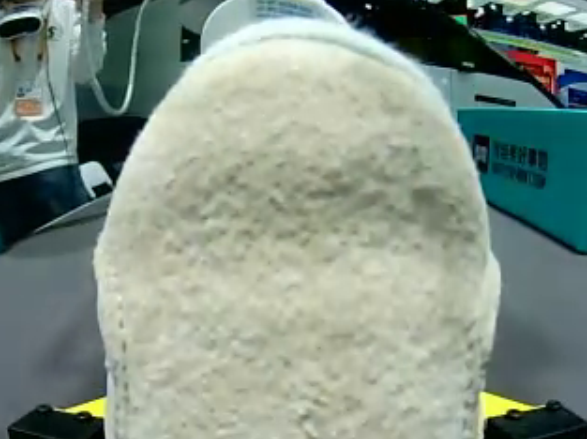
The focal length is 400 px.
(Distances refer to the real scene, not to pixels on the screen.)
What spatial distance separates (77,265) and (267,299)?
1.074 feet

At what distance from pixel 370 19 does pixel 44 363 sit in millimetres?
2740

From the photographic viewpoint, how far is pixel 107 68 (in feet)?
7.680

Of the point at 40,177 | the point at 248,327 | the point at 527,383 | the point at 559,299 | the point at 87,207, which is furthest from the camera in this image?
the point at 40,177

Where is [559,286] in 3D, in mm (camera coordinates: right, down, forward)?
(204, 48, 253)

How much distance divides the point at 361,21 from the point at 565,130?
95.99 inches

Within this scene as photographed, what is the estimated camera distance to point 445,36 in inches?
94.74

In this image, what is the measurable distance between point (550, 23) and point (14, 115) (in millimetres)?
7697

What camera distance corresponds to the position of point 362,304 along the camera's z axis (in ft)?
0.172

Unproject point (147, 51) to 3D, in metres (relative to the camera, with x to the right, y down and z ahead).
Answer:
(-0.948, -1.104, 2.313)

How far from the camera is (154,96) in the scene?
2.360m

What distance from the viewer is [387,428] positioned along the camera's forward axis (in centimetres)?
5.0

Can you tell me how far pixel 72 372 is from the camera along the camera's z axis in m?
0.168

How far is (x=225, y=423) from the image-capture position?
0.050 meters

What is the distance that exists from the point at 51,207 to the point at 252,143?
1369mm

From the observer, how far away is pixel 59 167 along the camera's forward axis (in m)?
1.160

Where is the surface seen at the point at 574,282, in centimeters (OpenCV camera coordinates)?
(22.4, 4.6, 25.7)

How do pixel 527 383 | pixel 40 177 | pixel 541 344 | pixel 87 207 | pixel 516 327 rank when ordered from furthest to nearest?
pixel 40 177
pixel 87 207
pixel 516 327
pixel 541 344
pixel 527 383

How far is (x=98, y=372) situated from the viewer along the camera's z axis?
0.171 m

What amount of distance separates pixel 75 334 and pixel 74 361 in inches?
1.18

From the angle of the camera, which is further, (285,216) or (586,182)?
(586,182)

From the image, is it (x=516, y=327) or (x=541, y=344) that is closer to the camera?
(x=541, y=344)
